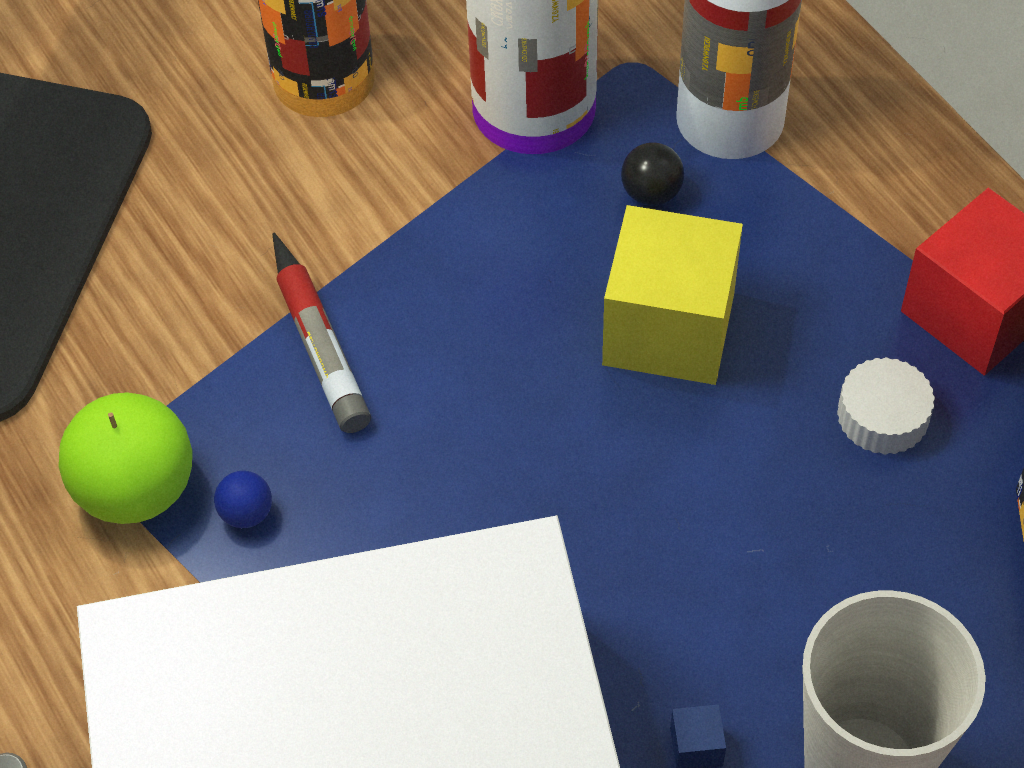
Could you estimate how far the marker near x=320, y=341 is from the camera, in cm? Just the number.
=> 102.5
What distance separates the marker near x=320, y=341 from the point at x=58, y=620, in cm? Just the number.
=> 19.0
What's the depth to the cube near x=972, y=282, in cm? Just the number.
=> 98.9
How far does the point at x=708, y=21 lie from the point of view of this shot, in cm? Just the number.
=> 102.6
what is distance of the point at x=203, y=507 to the camera
In cm, please. Just the number.
=> 99.3
How far away does the point at x=475, y=58 sit from the point where this was shot, in cm? Just the number.
=> 107.3
If you stretched a string from the point at x=921, y=124 straight to the cube near x=972, y=282, how long would it be, in cm? Just the number.
=> 16.0
